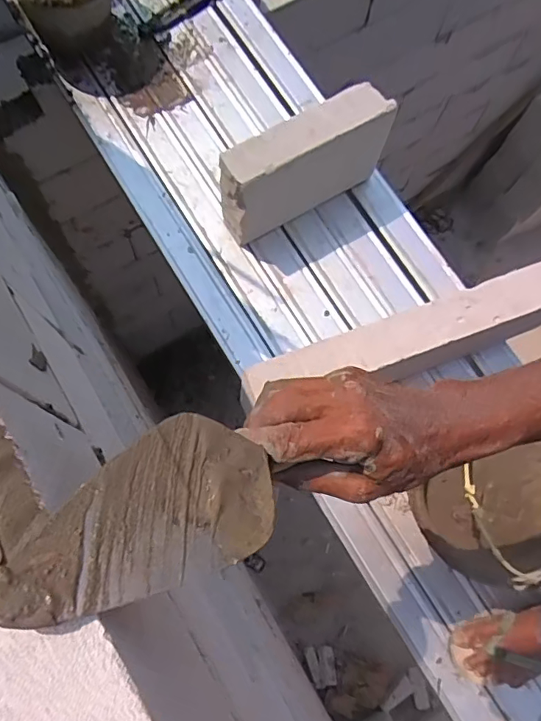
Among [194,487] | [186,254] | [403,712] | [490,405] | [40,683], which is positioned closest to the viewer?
[40,683]

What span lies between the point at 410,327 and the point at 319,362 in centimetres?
15.0

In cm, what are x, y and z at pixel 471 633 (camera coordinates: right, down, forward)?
(33.4, 45.5, 83.4)

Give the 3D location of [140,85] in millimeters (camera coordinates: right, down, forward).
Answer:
(-272, -569, 1115)

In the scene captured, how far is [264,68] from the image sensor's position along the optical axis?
1.17 metres

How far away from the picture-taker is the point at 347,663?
237.5 cm

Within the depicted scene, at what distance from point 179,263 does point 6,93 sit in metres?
1.54

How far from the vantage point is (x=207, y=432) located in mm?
297

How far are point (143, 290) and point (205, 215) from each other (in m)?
1.15

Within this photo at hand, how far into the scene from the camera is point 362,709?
223.8 cm

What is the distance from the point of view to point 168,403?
2780 mm

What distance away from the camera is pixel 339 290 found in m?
1.02

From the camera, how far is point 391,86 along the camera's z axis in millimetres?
2290

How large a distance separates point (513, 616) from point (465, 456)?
655mm

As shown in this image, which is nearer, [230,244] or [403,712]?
[230,244]

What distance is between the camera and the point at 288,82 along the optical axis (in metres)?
1.14

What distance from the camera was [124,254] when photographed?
1.79 m

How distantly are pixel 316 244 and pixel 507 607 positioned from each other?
2.433 ft

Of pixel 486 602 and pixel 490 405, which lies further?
pixel 486 602

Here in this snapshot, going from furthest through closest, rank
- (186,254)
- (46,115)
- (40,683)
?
(46,115), (186,254), (40,683)

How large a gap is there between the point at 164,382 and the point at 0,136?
5.551ft

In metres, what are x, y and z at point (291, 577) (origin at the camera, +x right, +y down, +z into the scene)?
(0.112, 1.150, 2.631)

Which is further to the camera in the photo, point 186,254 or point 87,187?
point 87,187
